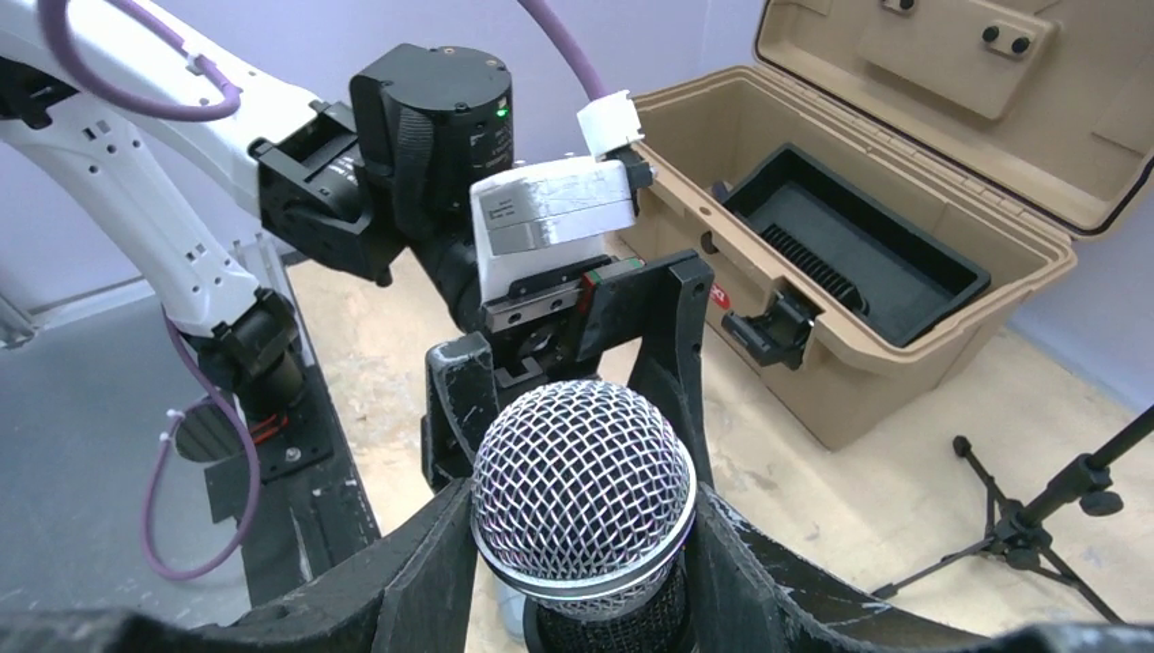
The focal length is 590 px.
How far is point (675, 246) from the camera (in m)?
0.607
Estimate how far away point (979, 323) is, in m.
0.437
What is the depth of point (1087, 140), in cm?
50.6
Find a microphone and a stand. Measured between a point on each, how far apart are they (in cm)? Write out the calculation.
Microphone: pixel (583, 465), depth ≈ 12.4 cm
Stand: pixel (1015, 543), depth ≈ 44.4 cm
Gap across the image ≈ 35.2 cm
Depth gap = 44.4 − 12.4 = 32.0 cm
Straight-line distance = √(gap across the image² + depth gap²) = √(35.2² + 32.0²) = 47.6 cm
